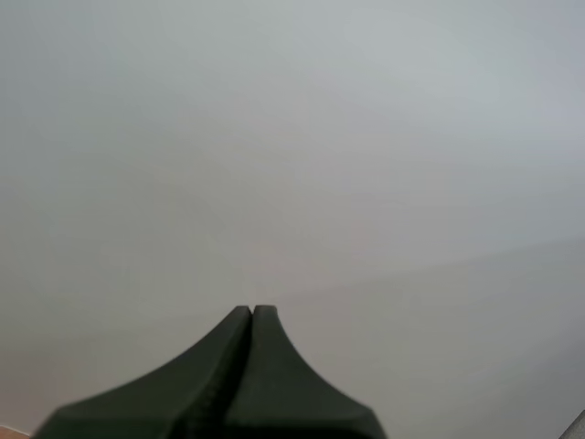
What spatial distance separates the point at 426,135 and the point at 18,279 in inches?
18.11

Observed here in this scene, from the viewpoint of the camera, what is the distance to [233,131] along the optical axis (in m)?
0.331

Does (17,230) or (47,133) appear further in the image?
(17,230)

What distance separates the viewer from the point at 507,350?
0.395 meters

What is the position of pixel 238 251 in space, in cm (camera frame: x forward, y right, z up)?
(36.9, -5.9, -2.9)

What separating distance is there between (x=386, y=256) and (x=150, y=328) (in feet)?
0.913

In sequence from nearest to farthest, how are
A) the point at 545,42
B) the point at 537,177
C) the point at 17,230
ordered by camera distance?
the point at 545,42 → the point at 537,177 → the point at 17,230

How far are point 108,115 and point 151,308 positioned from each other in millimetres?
209

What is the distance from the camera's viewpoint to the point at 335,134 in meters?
0.328

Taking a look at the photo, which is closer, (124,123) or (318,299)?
(124,123)

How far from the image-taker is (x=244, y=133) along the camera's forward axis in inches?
13.02

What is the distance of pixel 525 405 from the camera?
419 millimetres

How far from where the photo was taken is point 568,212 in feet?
1.126

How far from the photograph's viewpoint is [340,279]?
37.4cm

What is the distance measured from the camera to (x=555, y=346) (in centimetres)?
39.2

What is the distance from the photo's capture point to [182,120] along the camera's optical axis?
330mm

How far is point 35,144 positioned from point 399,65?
354mm

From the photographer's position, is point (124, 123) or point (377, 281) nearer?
point (124, 123)

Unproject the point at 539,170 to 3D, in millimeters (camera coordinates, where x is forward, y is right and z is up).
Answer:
(332, 232, 50)

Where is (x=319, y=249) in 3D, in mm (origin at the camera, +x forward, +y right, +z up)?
(364, 25, -27)

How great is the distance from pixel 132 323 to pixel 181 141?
0.220 meters

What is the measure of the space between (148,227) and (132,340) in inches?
5.83

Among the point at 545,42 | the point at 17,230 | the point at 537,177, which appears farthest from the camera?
the point at 17,230
